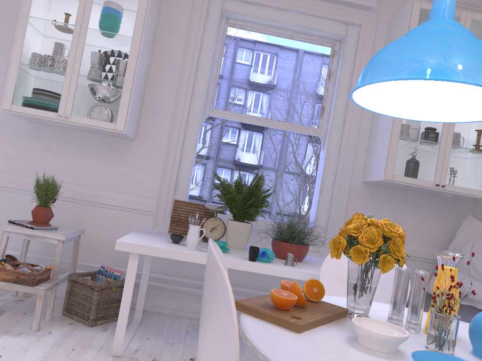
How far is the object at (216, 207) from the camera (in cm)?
282.2
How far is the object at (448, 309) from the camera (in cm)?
115.0
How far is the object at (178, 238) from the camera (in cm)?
243.9
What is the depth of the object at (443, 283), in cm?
134.9
